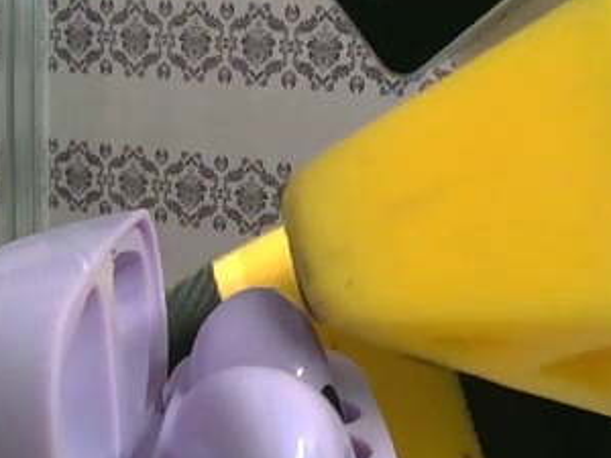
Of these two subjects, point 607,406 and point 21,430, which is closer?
point 21,430

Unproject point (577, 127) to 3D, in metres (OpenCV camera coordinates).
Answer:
(0.022, -0.008, 0.065)

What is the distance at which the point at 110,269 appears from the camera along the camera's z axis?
6.8cm

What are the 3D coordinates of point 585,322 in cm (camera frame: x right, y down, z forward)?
(2.2, 0.7, 6.3)

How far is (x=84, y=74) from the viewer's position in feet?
2.436

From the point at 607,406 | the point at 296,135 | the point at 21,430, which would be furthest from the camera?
the point at 296,135

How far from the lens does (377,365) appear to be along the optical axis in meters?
0.125

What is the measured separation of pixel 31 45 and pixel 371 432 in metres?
0.743

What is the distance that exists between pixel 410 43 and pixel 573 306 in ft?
0.350

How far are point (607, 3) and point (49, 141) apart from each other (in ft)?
2.479

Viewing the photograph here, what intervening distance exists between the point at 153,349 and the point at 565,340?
0.040 meters

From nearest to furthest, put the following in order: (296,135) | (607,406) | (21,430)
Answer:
(21,430)
(607,406)
(296,135)

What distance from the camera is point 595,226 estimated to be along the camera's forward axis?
0.063 metres

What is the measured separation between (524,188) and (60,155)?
0.751 m

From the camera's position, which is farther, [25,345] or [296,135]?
[296,135]

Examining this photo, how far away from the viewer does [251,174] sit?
0.710 m

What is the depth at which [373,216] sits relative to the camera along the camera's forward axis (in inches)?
2.72

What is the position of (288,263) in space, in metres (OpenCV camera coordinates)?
(-0.003, 0.005, 0.119)

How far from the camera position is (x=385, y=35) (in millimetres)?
163

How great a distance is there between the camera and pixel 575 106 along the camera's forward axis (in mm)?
66

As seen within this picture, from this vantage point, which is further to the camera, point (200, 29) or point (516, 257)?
point (200, 29)

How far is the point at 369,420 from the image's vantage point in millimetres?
71

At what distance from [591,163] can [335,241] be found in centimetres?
2.2
